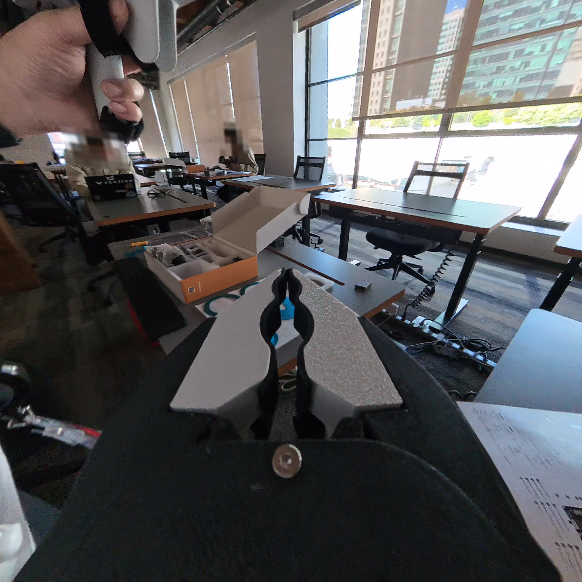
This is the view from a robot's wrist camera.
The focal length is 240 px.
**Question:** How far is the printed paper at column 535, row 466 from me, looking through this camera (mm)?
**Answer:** 302 mm

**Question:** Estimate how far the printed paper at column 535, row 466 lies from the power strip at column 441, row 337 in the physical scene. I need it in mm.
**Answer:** 1439 mm

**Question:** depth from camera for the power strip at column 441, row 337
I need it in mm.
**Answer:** 1575 mm

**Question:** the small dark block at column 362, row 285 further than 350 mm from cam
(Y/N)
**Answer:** Y

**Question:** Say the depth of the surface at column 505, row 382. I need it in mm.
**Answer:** 424 mm

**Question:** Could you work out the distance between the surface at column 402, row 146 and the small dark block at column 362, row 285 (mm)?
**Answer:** 3562 mm

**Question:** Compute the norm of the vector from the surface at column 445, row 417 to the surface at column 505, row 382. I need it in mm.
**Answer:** 509 mm

